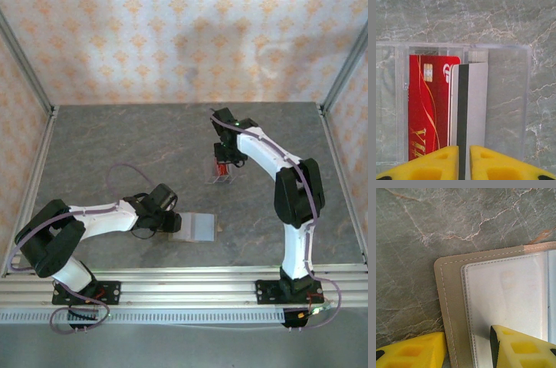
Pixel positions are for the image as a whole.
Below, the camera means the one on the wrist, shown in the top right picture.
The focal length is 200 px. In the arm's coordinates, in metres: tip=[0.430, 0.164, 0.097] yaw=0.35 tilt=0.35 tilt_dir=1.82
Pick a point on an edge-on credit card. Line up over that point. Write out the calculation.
Edge-on credit card: at (462, 106)
Spot straight below the gripper: (462, 133)
Offset right in the picture ≈ -0.001 m
Offset up in the picture ≈ 0.015 m
Picture right, in the arm's axes = (cos(yaw), sin(yaw)) = (cos(0.35), sin(0.35)) = (0.939, 0.343)
Picture up, in the arm's axes = (-sin(yaw), cos(yaw)) = (-0.343, 0.939)
Move = offset right · picture right + offset up · picture up = -0.001 · (0.939, 0.343) + 0.015 · (-0.343, 0.939) = (-0.006, 0.014) m
Goal = tip + move = (0.430, 0.164) + (-0.006, 0.014) = (0.424, 0.178) m
Distance to move = √((-0.006)² + 0.014²) = 0.015 m
Already lined up (within 0.02 m)? 0.015 < 0.02, so yes
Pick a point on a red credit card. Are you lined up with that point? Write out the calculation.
Red credit card: at (429, 106)
Spot straight below the gripper: (462, 133)
Offset right in the picture ≈ -0.021 m
Offset up in the picture ≈ 0.014 m
Picture right, in the arm's axes = (cos(yaw), sin(yaw)) = (cos(0.35), sin(0.35)) = (0.939, 0.343)
Picture up, in the arm's axes = (-sin(yaw), cos(yaw)) = (-0.343, 0.939)
Move = offset right · picture right + offset up · picture up = -0.021 · (0.939, 0.343) + 0.014 · (-0.343, 0.939) = (-0.025, 0.006) m
Goal = tip + move = (0.430, 0.164) + (-0.025, 0.006) = (0.405, 0.170) m
Distance to move = √((-0.025)² + 0.006²) = 0.026 m
Lined up (within 0.02 m)? 0.026 ≥ 0.02, so no
